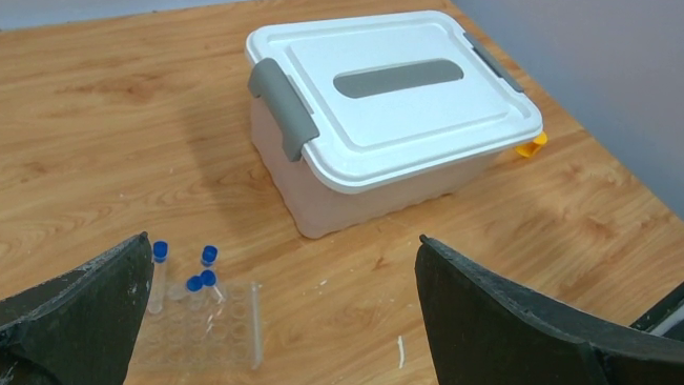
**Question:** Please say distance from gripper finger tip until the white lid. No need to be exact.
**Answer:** 31 centimeters

